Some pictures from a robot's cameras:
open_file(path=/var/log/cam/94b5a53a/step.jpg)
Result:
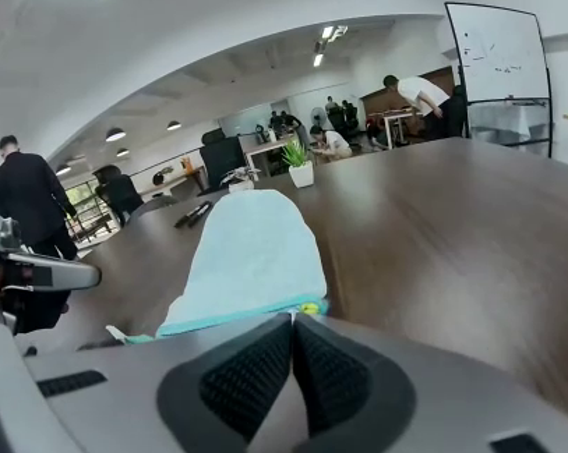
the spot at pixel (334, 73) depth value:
4.482 m
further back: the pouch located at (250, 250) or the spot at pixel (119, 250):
the spot at pixel (119, 250)
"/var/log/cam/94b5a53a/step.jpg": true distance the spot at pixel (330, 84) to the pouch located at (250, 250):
5.839 m
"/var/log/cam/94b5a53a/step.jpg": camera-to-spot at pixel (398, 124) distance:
3.762 m
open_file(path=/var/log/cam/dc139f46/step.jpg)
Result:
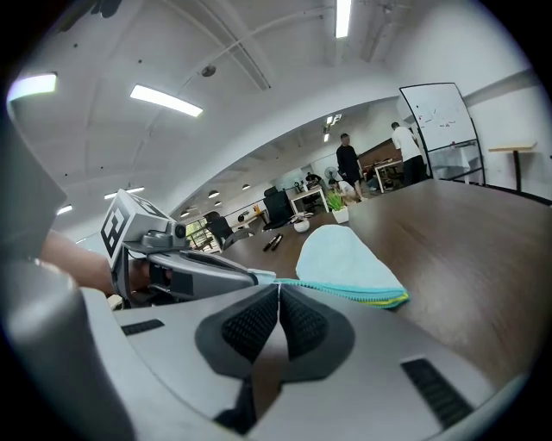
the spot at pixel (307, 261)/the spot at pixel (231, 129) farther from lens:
the spot at pixel (231, 129)
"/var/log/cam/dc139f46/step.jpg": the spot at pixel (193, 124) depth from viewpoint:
2.517 m
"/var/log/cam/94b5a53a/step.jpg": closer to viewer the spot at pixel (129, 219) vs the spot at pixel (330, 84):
the spot at pixel (129, 219)
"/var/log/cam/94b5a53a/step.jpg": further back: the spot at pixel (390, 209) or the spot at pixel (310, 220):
the spot at pixel (310, 220)
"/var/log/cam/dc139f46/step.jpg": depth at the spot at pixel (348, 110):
2.107 m
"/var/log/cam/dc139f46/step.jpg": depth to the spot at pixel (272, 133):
2.520 m
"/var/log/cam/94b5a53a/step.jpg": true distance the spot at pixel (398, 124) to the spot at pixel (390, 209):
4.655 m
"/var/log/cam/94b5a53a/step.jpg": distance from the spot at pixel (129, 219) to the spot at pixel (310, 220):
1.896 m
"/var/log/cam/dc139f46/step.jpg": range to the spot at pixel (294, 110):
2.249 m
